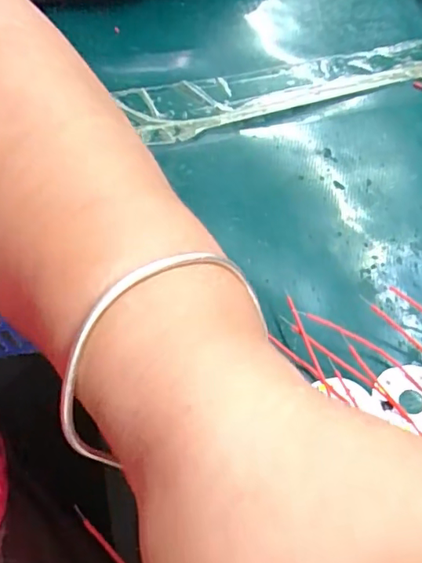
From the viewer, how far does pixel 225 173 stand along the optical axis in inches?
10.53

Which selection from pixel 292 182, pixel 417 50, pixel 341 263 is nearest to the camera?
pixel 341 263

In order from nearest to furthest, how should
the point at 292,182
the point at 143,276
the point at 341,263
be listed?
the point at 143,276, the point at 341,263, the point at 292,182

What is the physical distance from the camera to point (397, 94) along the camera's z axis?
0.301 metres

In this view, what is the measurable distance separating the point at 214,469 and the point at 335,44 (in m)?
0.310

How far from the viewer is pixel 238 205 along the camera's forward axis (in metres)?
0.256

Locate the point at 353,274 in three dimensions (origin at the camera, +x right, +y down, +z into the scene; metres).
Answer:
(0.067, -0.003, 0.236)

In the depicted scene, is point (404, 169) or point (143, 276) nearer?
point (143, 276)

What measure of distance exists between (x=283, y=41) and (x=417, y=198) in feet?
0.469

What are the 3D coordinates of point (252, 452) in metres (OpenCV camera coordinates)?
(0.008, 0.032, 0.093)

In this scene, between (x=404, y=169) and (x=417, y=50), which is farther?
(x=417, y=50)

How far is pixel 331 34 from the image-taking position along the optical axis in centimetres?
33.8

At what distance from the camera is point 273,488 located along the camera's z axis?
0.290 ft

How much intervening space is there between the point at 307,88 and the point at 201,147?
0.078 m

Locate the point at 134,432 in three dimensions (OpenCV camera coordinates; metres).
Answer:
(-0.016, 0.033, 0.110)

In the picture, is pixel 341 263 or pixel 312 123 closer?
pixel 341 263

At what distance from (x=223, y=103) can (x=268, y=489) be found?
259 millimetres

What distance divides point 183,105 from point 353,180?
10.8 centimetres

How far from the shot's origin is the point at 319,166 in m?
0.274

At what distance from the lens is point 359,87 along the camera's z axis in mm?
307

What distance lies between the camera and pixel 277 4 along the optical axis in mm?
356

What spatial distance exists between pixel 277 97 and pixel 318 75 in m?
0.032

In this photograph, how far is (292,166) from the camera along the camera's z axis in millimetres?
275
